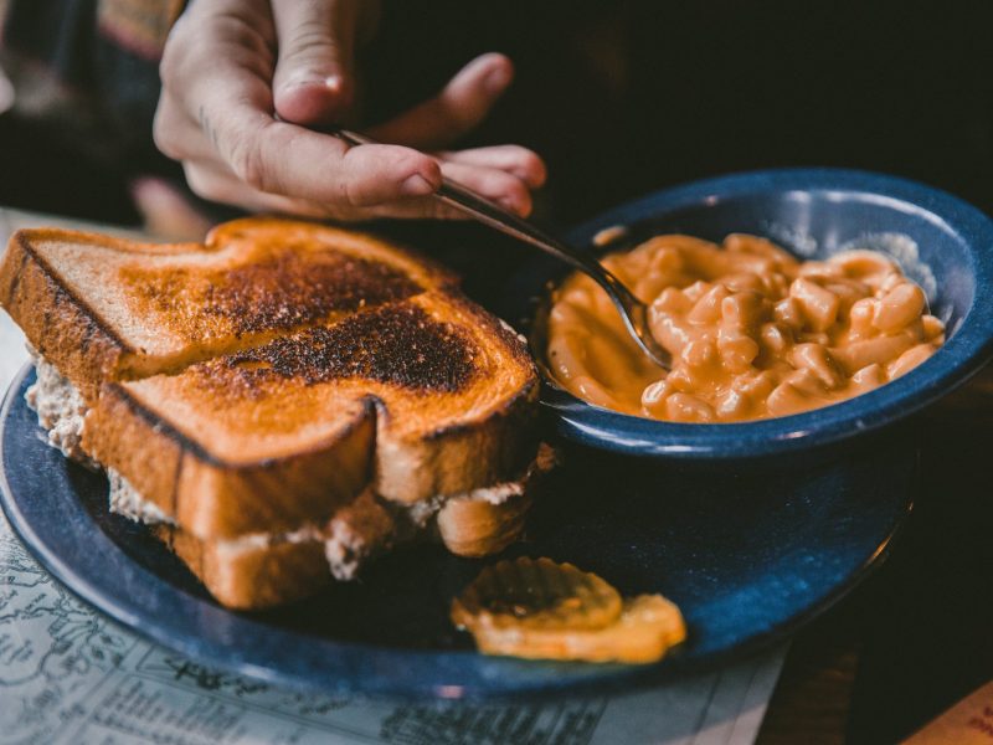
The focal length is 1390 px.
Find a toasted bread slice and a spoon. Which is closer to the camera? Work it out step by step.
Toasted bread slice: at (325, 417), depth: about 31.8 cm
Spoon: at (549, 246), depth: about 37.5 cm
Depths: 31.8 < 37.5
Closer: toasted bread slice
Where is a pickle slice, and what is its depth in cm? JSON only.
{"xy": [596, 645], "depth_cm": 28.0}
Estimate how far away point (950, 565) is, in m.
0.322
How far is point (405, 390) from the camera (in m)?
0.333
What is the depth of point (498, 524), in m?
0.319
